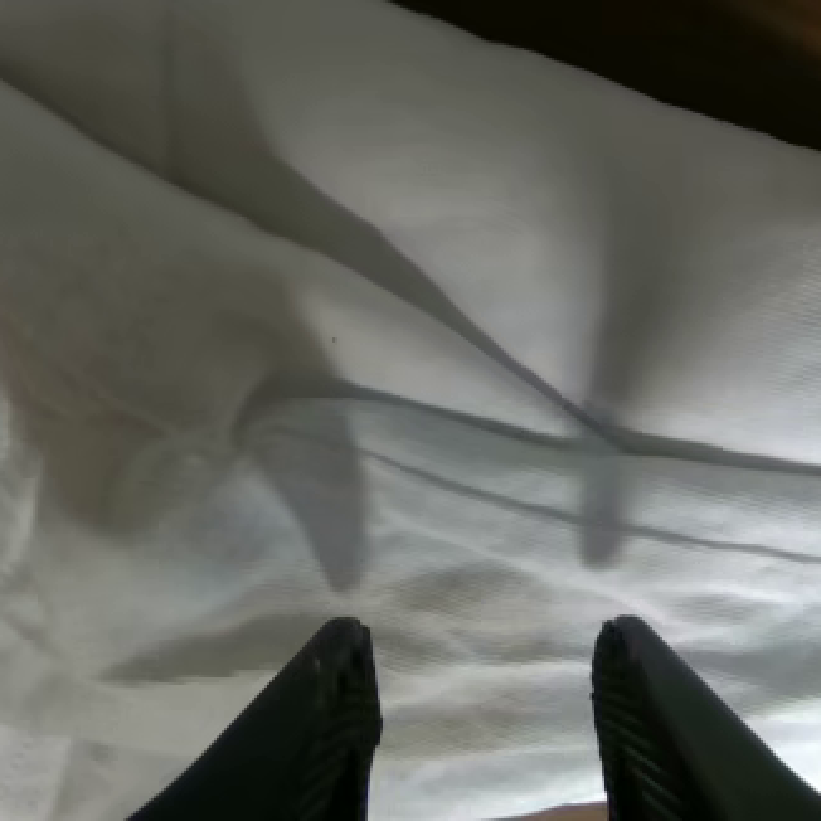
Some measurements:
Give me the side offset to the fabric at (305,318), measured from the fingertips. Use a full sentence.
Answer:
Measured left/right from the fingertips, the fabric at (305,318) sits 18 millimetres left.
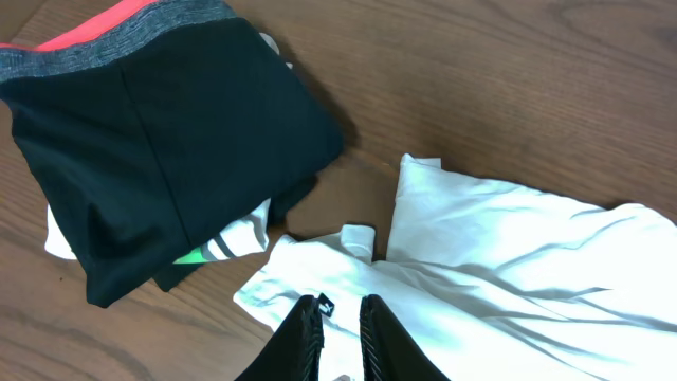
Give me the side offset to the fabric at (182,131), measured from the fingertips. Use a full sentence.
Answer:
Measured left/right from the fingertips, the fabric at (182,131) sits 108 millimetres left.
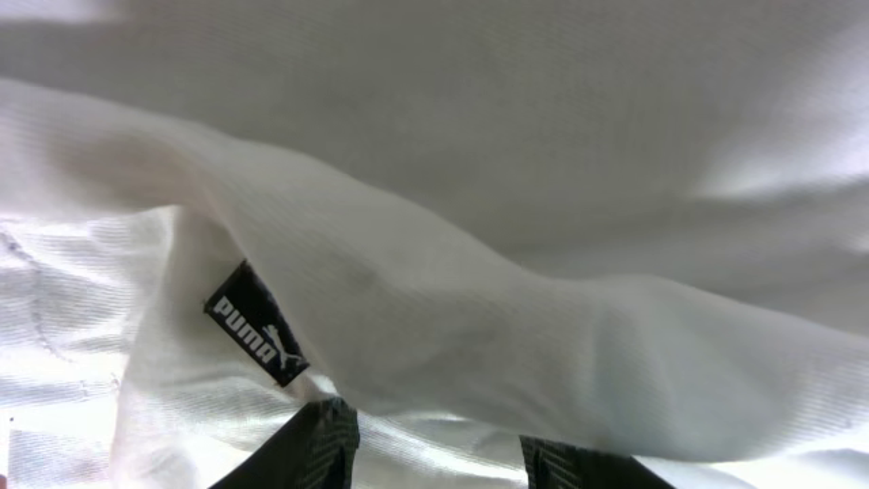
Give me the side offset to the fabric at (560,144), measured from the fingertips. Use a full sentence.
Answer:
Measured left/right from the fingertips, the fabric at (560,144) sits 20 millimetres right.
